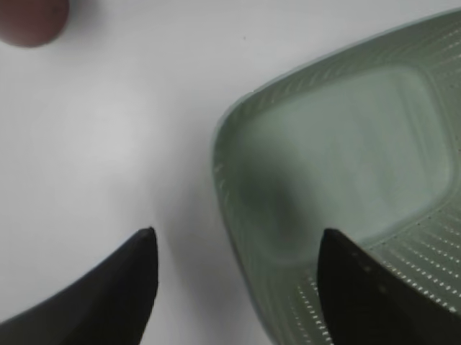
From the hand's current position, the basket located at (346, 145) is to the right.
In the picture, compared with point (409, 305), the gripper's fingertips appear higher.
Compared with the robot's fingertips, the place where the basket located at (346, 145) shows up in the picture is higher.
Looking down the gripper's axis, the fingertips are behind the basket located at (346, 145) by 5.9 in.
